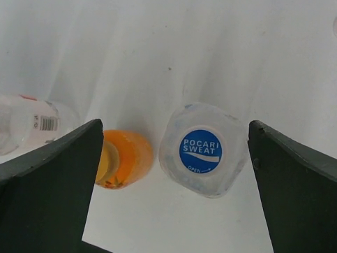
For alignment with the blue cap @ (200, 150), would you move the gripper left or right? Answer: Right
